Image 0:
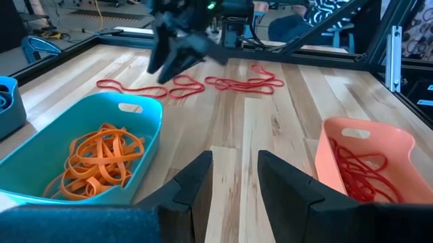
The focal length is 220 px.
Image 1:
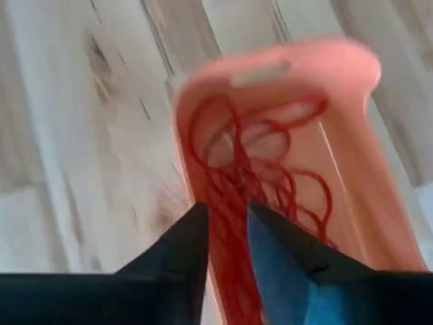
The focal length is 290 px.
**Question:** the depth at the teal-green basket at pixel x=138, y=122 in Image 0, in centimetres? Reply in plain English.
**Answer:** Along the camera's viewing axis, the teal-green basket at pixel x=138, y=122 in Image 0 is 29.2 cm out.

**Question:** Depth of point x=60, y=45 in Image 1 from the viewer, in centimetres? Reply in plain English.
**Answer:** Judging by eye, point x=60, y=45 in Image 1 is 19.5 cm from the camera.

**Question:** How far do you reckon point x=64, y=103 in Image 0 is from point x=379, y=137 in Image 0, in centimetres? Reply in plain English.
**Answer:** Point x=379, y=137 in Image 0 lies at a distance from point x=64, y=103 in Image 0 of about 46.6 cm.

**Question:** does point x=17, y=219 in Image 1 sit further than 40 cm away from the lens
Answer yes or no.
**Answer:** no

